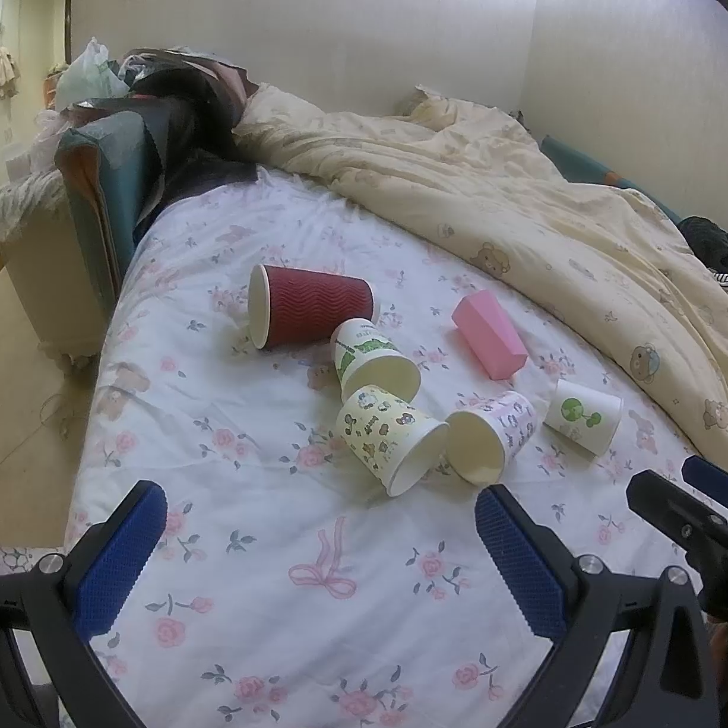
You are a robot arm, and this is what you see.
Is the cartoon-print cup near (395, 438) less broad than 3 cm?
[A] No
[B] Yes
[A]

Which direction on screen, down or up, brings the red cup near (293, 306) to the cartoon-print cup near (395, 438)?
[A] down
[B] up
[A]

